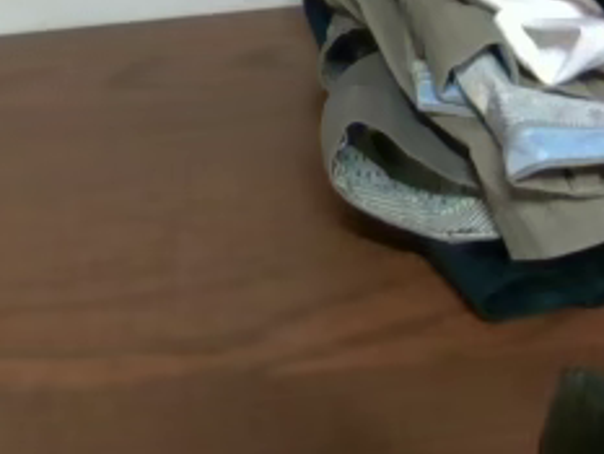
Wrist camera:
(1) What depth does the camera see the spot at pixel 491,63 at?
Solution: about 35.0 cm
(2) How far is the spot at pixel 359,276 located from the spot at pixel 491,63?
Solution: about 10.5 cm
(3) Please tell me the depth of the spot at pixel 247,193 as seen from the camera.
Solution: about 43.2 cm
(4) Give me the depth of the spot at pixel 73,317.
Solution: about 35.6 cm
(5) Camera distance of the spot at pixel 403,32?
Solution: about 39.0 cm
